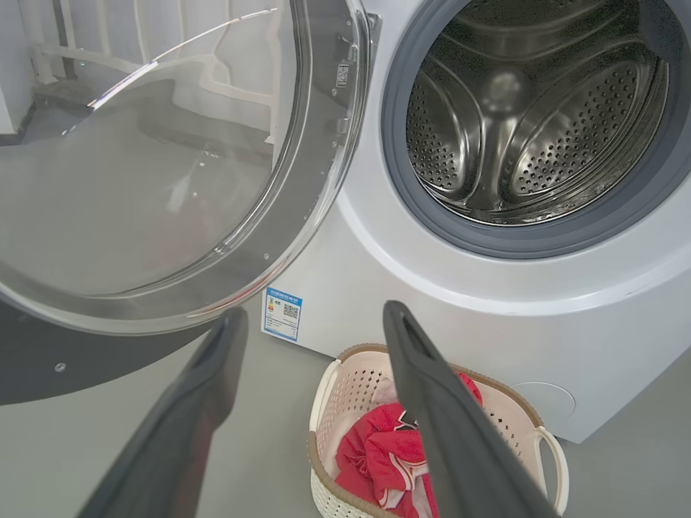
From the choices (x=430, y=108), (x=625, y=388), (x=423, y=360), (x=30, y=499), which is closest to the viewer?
(x=423, y=360)

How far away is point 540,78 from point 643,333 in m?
0.41

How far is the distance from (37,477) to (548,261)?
668 mm

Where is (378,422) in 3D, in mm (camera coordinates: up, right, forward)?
(-214, 42, 467)

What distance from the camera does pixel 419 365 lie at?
0.08 metres

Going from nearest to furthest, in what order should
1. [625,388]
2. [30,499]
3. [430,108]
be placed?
[30,499] → [625,388] → [430,108]

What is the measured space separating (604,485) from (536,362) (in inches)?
9.00

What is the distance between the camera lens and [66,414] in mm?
453

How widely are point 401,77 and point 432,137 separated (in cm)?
32.1

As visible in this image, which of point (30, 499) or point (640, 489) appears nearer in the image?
point (30, 499)

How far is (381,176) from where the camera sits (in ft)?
1.41

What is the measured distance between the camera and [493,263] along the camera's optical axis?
45.4cm

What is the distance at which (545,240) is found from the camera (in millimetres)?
419

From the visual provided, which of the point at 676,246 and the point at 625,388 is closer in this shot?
the point at 676,246

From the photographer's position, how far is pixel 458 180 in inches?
27.54

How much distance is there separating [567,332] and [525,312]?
0.184 ft

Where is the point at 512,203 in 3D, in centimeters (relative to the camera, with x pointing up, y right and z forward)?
(10.5, 31.4, 67.7)

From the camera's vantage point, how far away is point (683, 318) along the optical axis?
0.41m

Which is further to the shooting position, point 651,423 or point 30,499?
point 651,423

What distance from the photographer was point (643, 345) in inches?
17.39

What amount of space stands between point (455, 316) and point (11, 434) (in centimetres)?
60.4

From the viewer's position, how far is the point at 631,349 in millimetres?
449

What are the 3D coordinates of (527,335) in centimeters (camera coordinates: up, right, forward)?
(-10.1, 23.9, 47.8)
